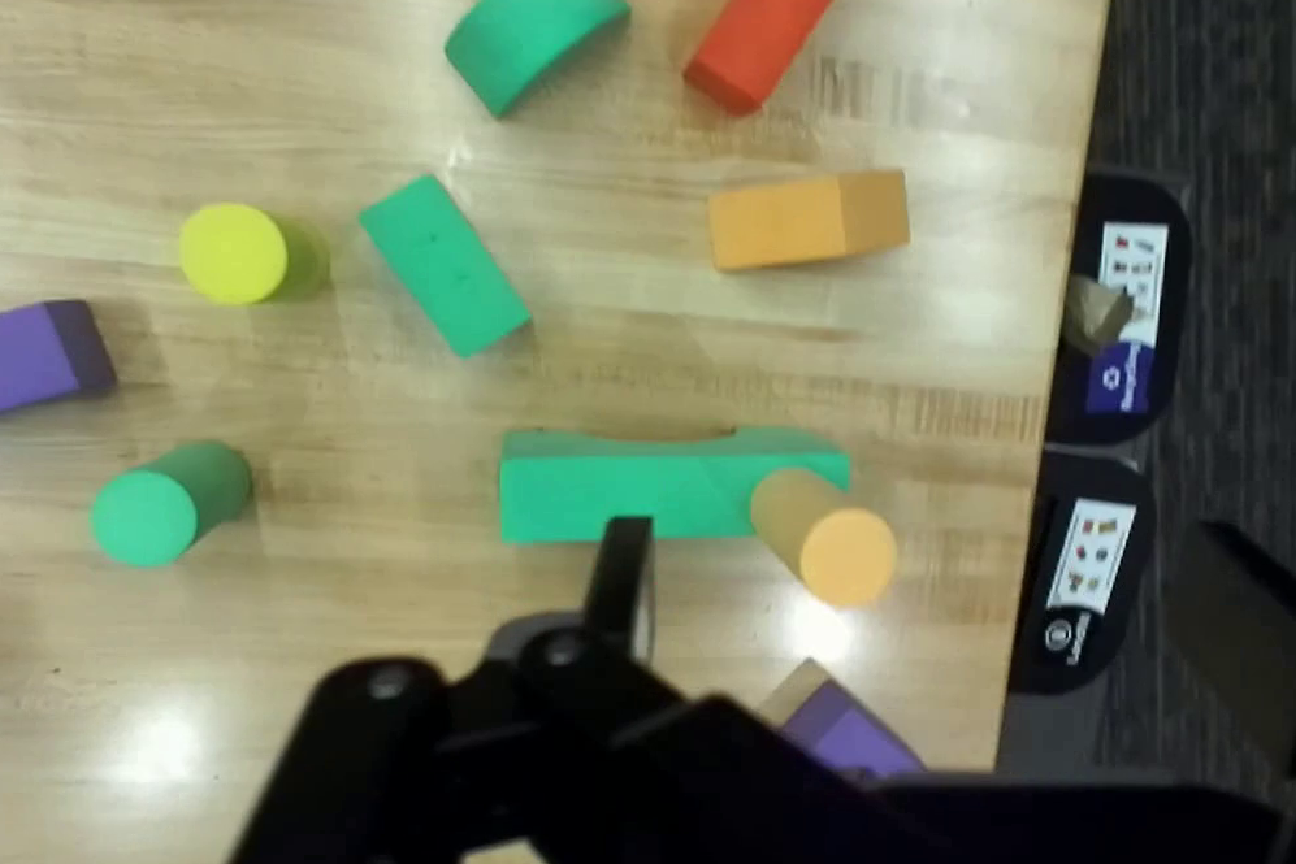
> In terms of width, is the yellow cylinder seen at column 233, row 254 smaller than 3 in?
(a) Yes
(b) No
a
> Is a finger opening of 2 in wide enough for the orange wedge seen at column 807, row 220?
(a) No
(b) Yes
b
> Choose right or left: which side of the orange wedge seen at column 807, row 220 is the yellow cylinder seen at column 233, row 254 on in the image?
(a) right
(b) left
b
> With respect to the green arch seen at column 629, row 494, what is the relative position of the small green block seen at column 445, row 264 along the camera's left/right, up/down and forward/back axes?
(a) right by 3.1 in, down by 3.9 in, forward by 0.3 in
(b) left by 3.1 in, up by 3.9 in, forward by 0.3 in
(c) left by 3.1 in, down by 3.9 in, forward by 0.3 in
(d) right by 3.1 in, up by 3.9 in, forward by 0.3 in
b
